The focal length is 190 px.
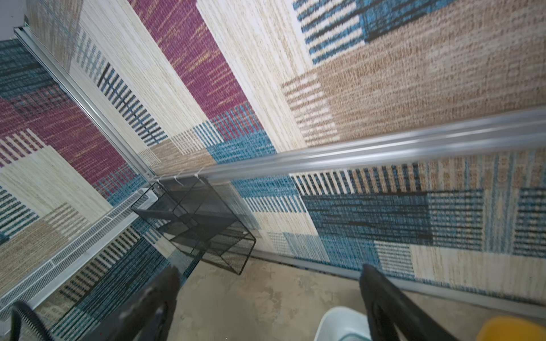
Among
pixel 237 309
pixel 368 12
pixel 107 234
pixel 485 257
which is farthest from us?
pixel 107 234

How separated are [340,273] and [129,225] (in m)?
0.778

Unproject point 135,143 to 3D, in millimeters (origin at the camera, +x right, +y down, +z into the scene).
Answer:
(-503, -85, 716)

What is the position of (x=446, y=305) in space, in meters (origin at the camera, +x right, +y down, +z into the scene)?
(0.365, 0.266, 0.398)

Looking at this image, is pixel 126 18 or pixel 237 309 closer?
pixel 126 18

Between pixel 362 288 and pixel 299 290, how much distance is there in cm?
54.7

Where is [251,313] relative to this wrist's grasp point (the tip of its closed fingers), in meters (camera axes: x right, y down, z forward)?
(-0.056, 0.359, 0.483)

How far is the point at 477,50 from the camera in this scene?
0.208 meters

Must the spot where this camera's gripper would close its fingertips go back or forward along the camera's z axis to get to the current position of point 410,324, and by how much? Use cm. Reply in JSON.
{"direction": "back", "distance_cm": 3.2}

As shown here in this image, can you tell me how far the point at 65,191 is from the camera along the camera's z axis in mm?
624

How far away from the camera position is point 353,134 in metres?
0.330

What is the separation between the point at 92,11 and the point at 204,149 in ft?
1.145

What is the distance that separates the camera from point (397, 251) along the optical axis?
1.460ft

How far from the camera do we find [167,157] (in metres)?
0.664

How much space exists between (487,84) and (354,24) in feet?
0.544

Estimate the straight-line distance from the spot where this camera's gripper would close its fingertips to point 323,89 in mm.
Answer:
281

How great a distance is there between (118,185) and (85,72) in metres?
0.371

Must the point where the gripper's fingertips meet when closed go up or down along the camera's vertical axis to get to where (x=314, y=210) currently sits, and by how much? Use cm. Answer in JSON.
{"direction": "down", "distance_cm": 5.4}

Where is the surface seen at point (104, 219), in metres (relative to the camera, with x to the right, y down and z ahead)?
(-0.575, 0.167, 0.668)

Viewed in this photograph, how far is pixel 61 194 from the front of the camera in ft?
2.023

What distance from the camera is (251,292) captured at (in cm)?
63.2

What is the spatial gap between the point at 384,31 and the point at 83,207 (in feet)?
3.036

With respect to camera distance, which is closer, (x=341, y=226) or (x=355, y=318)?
(x=355, y=318)

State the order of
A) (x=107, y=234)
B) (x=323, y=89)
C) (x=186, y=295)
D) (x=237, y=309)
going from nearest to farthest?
(x=323, y=89), (x=237, y=309), (x=107, y=234), (x=186, y=295)

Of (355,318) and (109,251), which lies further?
(109,251)

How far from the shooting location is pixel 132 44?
0.411 meters

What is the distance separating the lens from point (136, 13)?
1.175ft
